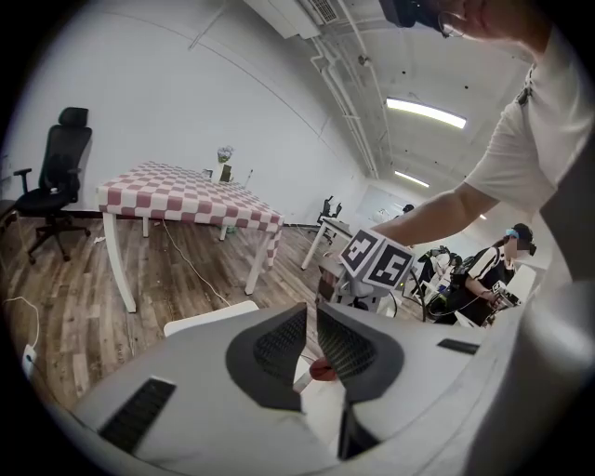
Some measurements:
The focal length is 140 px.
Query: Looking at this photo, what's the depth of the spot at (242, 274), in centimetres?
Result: approximately 123.6 cm
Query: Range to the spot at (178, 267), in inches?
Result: approximately 37.2 in
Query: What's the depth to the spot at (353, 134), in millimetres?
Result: approximately 2811 mm
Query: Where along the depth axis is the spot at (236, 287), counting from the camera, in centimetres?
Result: approximately 107.5 cm
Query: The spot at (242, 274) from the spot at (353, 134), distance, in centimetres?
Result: approximately 362.2 cm
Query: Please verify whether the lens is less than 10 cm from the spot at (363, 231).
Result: no
